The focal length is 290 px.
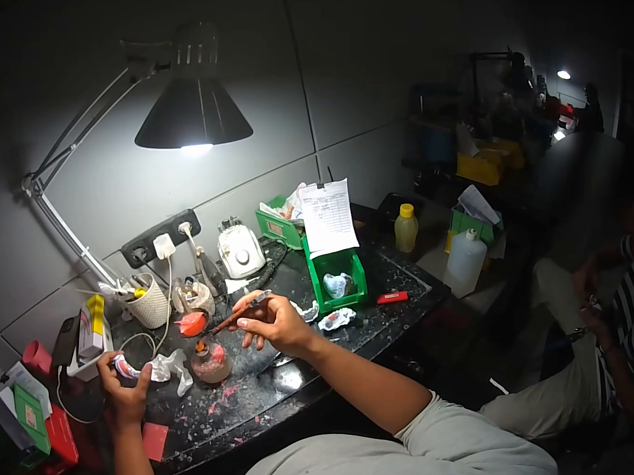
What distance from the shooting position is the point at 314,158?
860mm

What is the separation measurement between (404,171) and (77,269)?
1.212 m

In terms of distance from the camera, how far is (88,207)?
1.588 ft

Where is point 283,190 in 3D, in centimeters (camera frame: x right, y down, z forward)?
(-9.5, -13.7, 82.3)

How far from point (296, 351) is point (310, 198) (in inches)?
12.65

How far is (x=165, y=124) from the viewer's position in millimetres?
305

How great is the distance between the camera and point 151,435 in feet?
1.185

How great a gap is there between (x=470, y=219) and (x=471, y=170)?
215 millimetres

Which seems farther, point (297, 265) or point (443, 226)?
point (443, 226)

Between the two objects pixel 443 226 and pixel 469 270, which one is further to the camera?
pixel 443 226

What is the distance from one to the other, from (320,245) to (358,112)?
0.546m

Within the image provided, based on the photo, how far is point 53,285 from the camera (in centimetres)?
47.5

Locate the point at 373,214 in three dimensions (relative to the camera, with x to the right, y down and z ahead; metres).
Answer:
(0.202, -0.081, 0.997)

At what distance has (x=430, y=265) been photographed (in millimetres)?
853

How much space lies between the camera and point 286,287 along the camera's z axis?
641 mm

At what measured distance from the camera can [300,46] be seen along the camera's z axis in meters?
0.676

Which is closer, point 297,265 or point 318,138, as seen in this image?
point 297,265

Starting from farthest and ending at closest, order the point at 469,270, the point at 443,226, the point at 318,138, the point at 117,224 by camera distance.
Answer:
the point at 443,226, the point at 318,138, the point at 469,270, the point at 117,224

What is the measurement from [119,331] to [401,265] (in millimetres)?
741

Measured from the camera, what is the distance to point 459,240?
26.48 inches

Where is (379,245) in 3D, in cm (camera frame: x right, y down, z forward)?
(16.4, 1.9, 73.3)

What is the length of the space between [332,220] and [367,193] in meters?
0.405

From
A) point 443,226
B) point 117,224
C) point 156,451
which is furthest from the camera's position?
point 443,226
